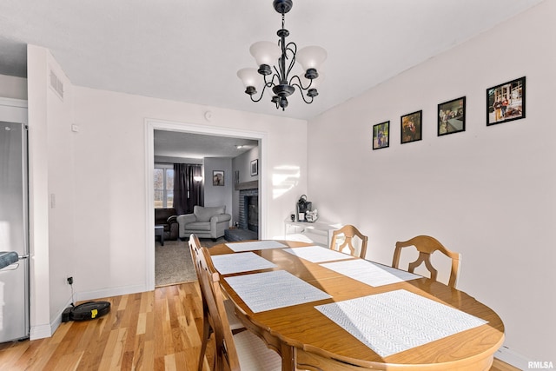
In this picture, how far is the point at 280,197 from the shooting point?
166 inches

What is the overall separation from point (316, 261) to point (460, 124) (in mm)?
1624

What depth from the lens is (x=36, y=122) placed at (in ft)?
7.22

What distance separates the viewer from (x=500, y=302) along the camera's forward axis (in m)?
1.90

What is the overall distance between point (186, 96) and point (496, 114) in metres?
3.08

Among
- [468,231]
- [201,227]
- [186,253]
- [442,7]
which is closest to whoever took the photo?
[442,7]

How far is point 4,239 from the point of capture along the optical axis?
2.09m

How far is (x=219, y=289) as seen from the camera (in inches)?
40.3

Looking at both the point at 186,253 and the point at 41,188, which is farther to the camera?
the point at 186,253

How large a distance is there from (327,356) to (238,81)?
2744mm

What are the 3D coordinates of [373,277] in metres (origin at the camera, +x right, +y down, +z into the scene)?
(0.50, 0.48, 1.42)

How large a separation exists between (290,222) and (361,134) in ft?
5.44

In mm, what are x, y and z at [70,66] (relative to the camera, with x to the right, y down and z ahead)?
(-1968, -1130, 2576)

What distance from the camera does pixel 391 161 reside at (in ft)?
9.34

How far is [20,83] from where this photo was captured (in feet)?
9.25

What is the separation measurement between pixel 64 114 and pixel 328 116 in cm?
312

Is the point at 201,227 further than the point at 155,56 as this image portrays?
Yes

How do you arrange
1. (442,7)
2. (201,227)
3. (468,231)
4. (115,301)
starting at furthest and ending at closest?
(201,227)
(115,301)
(468,231)
(442,7)

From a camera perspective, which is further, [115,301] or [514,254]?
[115,301]

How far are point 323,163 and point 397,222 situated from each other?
5.04 feet

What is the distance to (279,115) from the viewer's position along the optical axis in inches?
166

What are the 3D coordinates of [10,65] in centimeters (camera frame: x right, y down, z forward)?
(-251, -113, 255)

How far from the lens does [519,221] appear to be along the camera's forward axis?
1807 mm
